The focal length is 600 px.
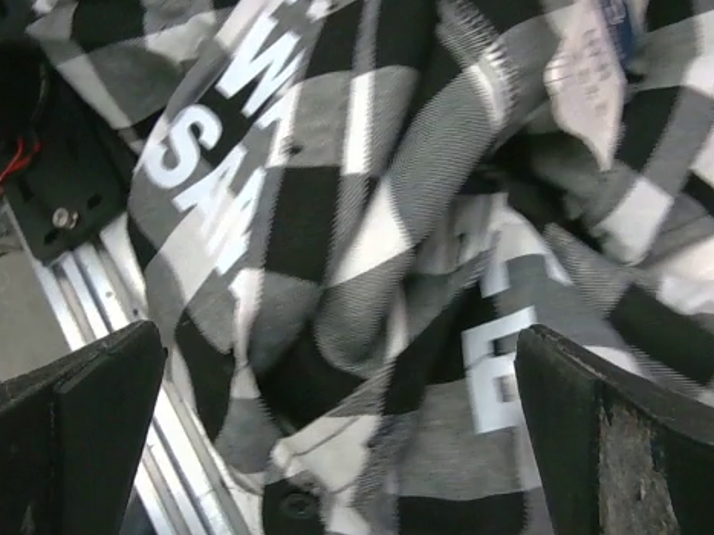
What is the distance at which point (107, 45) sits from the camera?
286 mm

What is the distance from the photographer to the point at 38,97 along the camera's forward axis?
33.4 cm

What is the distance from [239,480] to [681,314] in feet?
0.505

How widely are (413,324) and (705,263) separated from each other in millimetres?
144

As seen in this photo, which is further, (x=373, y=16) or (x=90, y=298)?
(x=90, y=298)

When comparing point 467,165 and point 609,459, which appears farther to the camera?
point 467,165

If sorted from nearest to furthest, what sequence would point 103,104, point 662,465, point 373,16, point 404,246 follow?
point 662,465 → point 404,246 → point 373,16 → point 103,104

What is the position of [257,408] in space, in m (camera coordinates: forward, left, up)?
(0.175, 0.029, -0.041)

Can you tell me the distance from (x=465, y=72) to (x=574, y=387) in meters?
0.106

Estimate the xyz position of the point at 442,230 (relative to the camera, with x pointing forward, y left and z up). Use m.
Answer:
(0.193, -0.027, 0.012)

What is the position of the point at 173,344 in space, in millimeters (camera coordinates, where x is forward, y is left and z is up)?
(209, 64, -27)

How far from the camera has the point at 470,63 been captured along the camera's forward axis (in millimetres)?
178

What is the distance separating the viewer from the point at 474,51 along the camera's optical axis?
0.180 m

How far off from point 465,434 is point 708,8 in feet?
0.582

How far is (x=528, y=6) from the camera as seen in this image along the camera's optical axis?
7.21 inches

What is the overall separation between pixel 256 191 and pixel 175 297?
48 mm

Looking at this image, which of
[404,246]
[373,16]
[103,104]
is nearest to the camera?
[404,246]

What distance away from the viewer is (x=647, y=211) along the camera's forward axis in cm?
21.1

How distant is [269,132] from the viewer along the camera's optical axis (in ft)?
0.708

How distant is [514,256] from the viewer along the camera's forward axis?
193mm

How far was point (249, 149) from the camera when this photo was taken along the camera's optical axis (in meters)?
0.222

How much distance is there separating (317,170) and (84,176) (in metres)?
0.205

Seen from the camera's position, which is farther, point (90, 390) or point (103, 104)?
point (103, 104)
